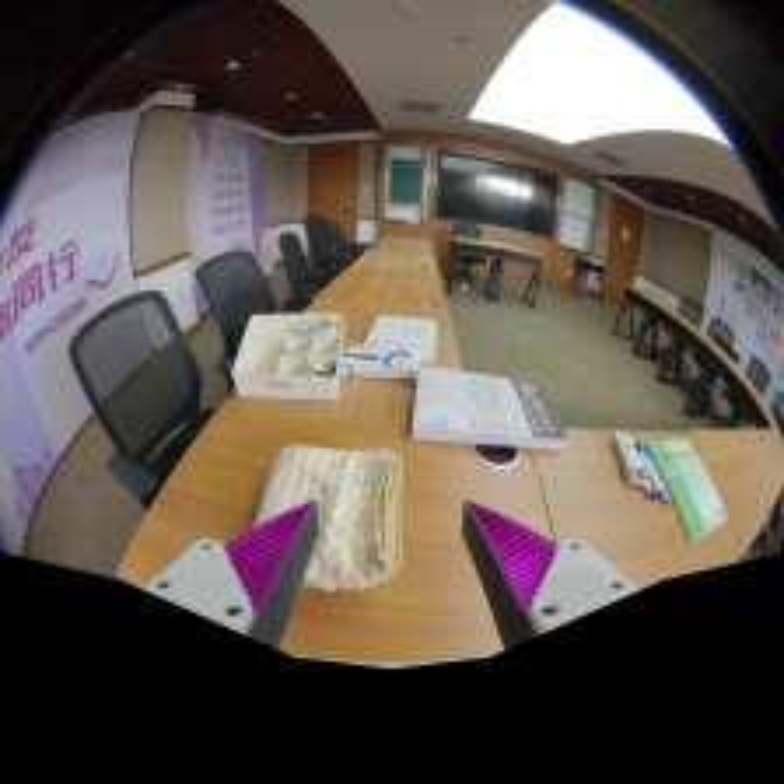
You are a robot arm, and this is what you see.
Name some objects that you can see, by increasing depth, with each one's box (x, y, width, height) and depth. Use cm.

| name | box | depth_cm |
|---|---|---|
| folded striped towel | [256, 444, 146, 148] | 33.2 |
| white cardboard box | [231, 312, 115, 87] | 62.2 |
| white cardboard box | [343, 346, 77, 36] | 65.5 |
| white paper sheet | [364, 315, 74, 49] | 84.9 |
| black mesh office chair | [196, 252, 80, 136] | 125.5 |
| black mesh office chair | [280, 231, 49, 81] | 195.2 |
| black mesh office chair | [304, 214, 42, 66] | 235.1 |
| black mesh office chair | [326, 220, 45, 42] | 253.4 |
| black mesh office chair | [452, 220, 34, 64] | 429.1 |
| wooden door | [308, 144, 49, 98] | 438.4 |
| large black display screen | [438, 154, 118, 84] | 440.1 |
| wooden door | [602, 192, 42, 109] | 513.4 |

